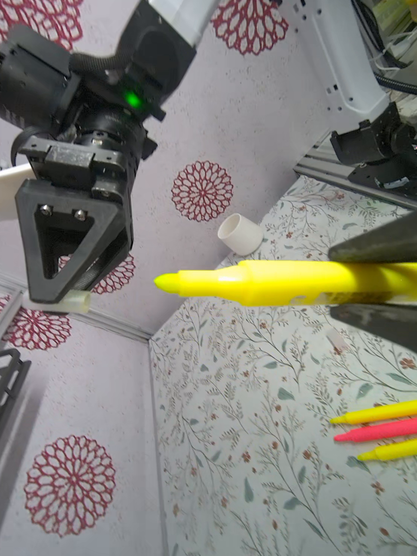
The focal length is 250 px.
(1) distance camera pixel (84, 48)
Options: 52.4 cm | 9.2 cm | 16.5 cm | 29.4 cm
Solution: 52.4 cm
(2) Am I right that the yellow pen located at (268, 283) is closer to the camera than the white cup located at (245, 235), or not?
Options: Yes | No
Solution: Yes
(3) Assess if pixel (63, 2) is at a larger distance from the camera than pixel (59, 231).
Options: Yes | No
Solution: Yes
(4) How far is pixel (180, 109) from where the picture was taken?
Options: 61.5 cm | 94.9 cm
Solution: 61.5 cm
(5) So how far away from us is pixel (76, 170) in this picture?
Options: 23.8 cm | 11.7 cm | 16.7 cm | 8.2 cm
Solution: 16.7 cm
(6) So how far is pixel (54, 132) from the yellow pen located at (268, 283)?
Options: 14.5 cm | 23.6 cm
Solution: 23.6 cm
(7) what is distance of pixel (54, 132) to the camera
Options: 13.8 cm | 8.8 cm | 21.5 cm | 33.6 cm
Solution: 21.5 cm
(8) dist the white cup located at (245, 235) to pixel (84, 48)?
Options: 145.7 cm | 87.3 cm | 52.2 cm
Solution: 52.2 cm
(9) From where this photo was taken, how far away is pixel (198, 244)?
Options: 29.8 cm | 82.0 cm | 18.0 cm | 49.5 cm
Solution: 82.0 cm
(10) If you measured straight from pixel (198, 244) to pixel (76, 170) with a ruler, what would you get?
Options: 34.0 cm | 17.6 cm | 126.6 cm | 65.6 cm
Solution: 65.6 cm
